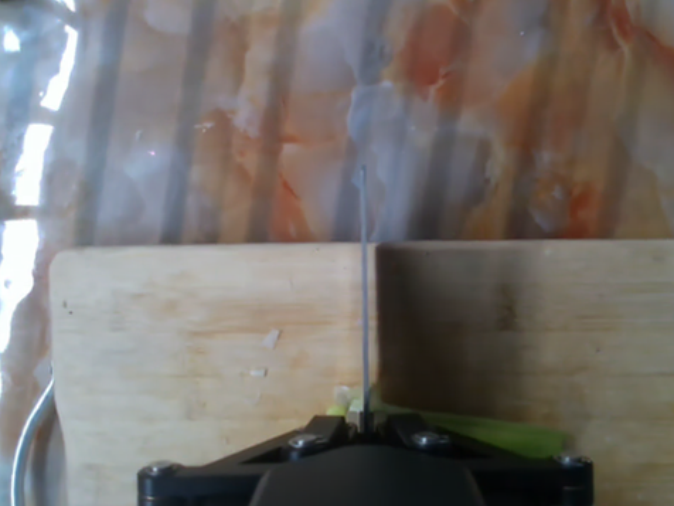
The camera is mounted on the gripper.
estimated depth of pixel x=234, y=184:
30.2 cm
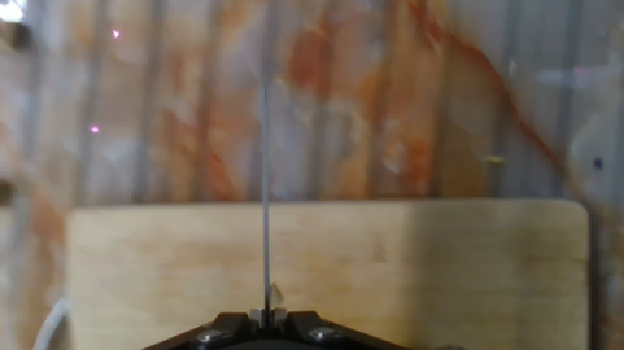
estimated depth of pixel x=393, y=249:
32.7 cm
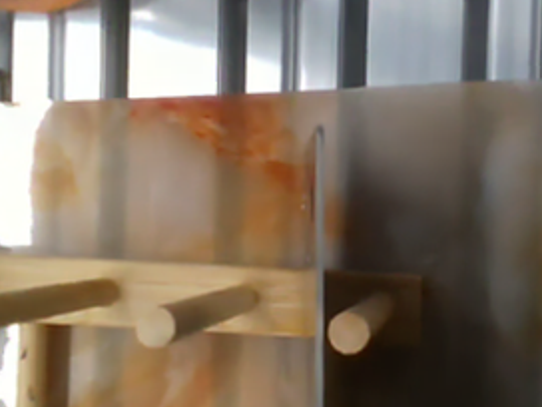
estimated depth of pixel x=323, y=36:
29.0 cm
